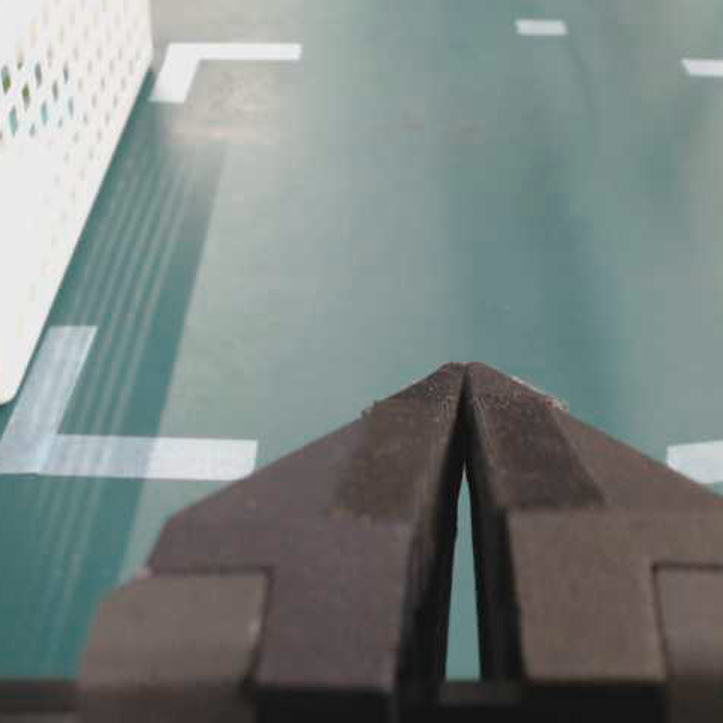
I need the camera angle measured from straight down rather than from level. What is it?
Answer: 46 deg
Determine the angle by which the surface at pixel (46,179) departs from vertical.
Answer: 4 deg
